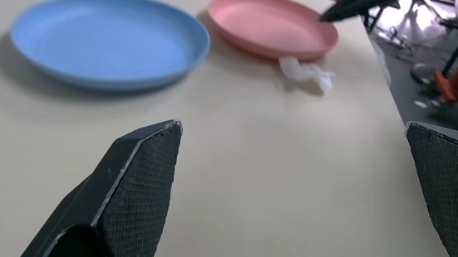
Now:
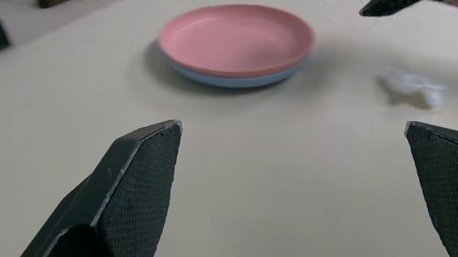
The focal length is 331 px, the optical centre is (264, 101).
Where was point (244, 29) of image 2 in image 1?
[128, 15]
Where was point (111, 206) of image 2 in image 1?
on the gripper
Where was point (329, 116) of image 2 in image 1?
[229, 107]
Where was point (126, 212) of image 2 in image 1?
on the gripper
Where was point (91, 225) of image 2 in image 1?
on the gripper
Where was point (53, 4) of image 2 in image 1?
out of view
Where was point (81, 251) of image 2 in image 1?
on the gripper
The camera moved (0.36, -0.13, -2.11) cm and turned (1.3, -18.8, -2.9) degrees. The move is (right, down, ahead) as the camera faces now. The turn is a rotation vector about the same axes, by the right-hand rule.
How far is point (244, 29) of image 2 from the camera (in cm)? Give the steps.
In image 1: (128, 15)
Lens distortion: small
With the camera's turn undone = (128, 15) rotated by (-1.3, 18.8, 2.9) degrees = (248, 25)
Shift in x = 248 - 244 = 4 px, too small to triangulate
Estimated depth ≈ 45.3 cm
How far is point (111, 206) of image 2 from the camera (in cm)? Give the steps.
In image 1: it moves with the camera, so can't triangulate
Estimated depth ≈ 6.1 cm
